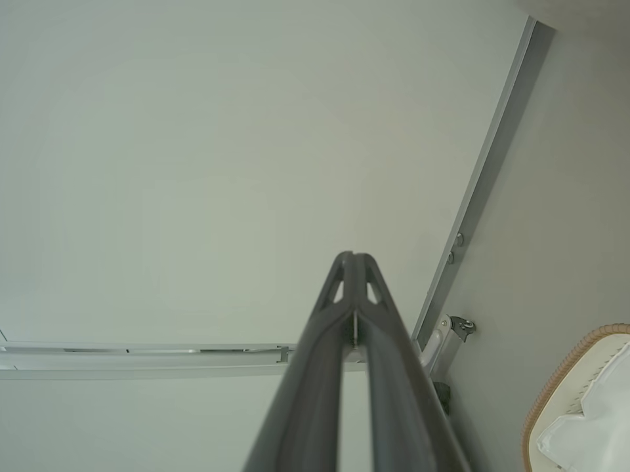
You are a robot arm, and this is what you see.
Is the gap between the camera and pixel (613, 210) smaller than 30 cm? No
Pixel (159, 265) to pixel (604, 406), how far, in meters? I get 0.869 m.
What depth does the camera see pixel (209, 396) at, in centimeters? 77.8 cm.
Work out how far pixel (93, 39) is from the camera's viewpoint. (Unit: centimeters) Approximately 55.5 cm.
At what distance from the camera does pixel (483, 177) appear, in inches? It's 31.1 in away.
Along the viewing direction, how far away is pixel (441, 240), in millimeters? I'd estimate 806 mm.
